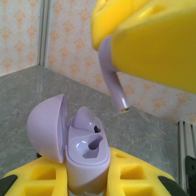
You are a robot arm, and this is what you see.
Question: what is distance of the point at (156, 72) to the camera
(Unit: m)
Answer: 0.054 meters

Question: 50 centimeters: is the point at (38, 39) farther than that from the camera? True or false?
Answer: true

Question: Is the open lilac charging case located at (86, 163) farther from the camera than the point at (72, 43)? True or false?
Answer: false

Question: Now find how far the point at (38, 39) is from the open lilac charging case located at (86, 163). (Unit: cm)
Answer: 83.9 centimeters

